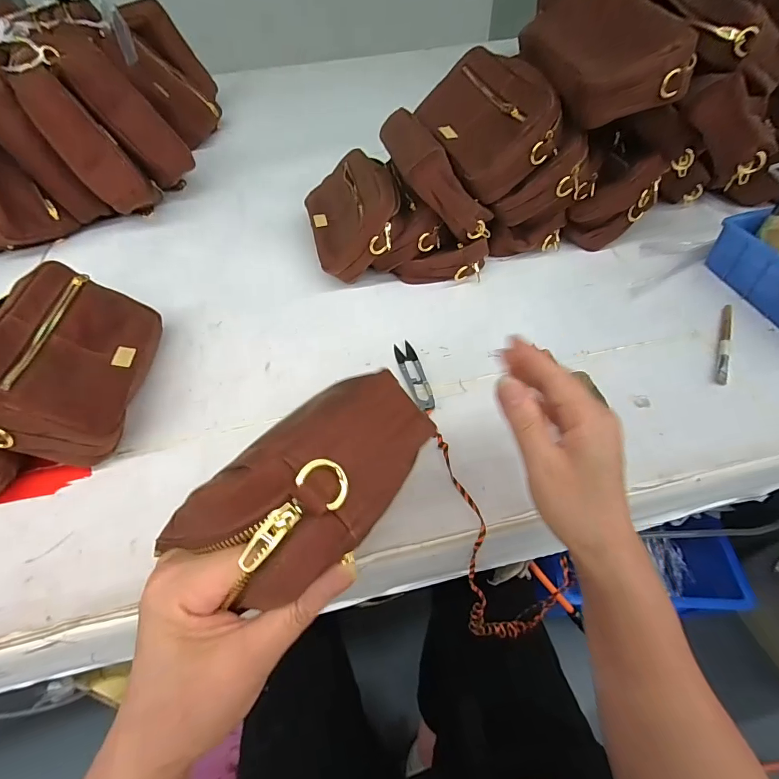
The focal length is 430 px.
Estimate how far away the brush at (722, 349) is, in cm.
46.7
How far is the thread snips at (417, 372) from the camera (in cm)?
45.2
